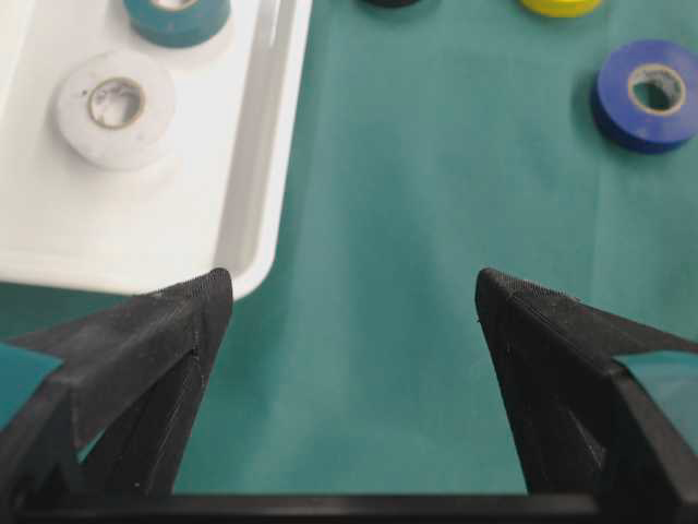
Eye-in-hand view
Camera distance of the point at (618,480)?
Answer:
around 9.1 cm
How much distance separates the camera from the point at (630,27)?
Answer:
around 48.3 cm
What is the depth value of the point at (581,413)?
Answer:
around 10.3 cm
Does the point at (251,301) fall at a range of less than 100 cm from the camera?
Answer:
yes
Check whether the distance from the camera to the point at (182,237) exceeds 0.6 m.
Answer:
no
